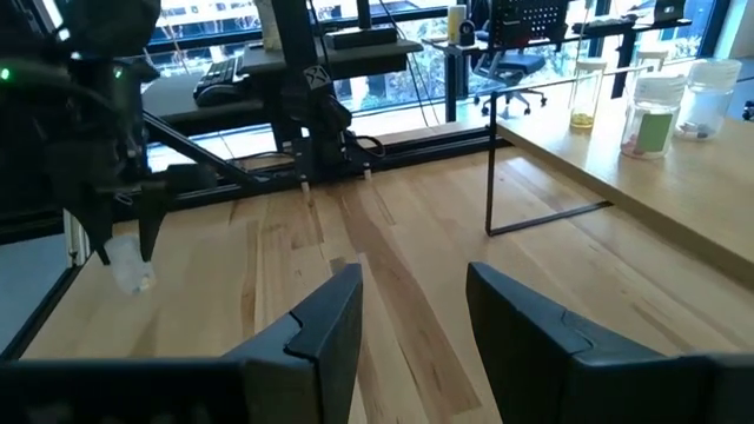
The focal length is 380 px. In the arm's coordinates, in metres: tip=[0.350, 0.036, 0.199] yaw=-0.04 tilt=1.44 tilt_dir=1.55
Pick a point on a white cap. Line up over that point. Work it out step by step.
White cap: pixel (661, 86)
Spot straight below the gripper: below the picture
Gap right in the picture ≈ 0.194 m
Gap up in the picture ≈ 0.203 m
Picture right, in the arm's axes = (cos(yaw), sin(yaw)) = (cos(-0.04), sin(-0.04)) = (0.999, -0.040)
Picture up, in the arm's axes = (-sin(yaw), cos(yaw)) = (0.040, 0.999)
Move = gap right × picture right + gap up × picture up = 0.194 × (0.999, -0.040) + 0.203 × (0.040, 0.999) = (0.202, 0.195) m
Goal = tip + move = (0.350, 0.036) + (0.202, 0.195) = (0.552, 0.231) m
Distance to move = √(0.202² + 0.195²) = 0.281 m
Already lined up (within 0.02 m)? 0.281 ≥ 0.02, so no
